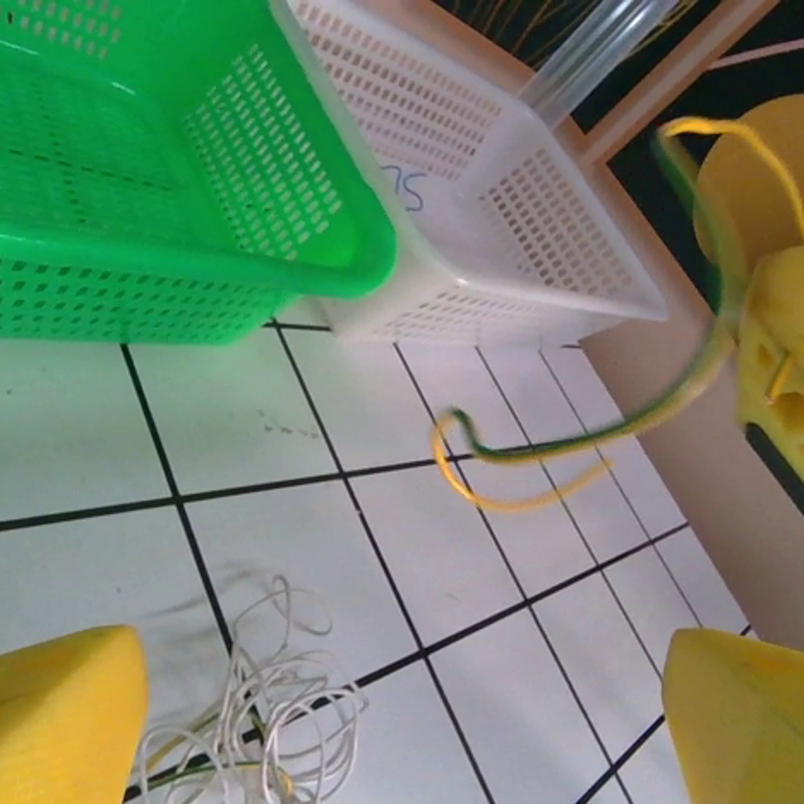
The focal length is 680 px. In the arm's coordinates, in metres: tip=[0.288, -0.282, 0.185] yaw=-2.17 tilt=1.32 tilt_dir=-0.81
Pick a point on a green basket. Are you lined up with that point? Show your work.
Green basket: pixel (78, 170)
Where the gripper would land if lowered straight down: below the picture
Error right in the picture: about -0.088 m
Error up in the picture: about 0.297 m
Picture right, in the arm's axes = (cos(yaw), sin(yaw)) = (cos(-2.17), sin(-2.17)) = (-0.564, -0.826)
Picture up, in the arm's axes = (-sin(yaw), cos(yaw)) = (0.826, -0.564)
Move = error right * picture right + error up * picture up = -0.088 * (-0.564, -0.826) + 0.297 * (0.826, -0.564) = (0.295, -0.095) m
Goal = tip + move = (0.288, -0.282) + (0.295, -0.095) = (0.583, -0.377) m
Distance to move = sqrt(0.295^2 + (-0.095)^2) = 0.310 m
Lined up (within 0.02 m)? 0.310 >= 0.02, so no
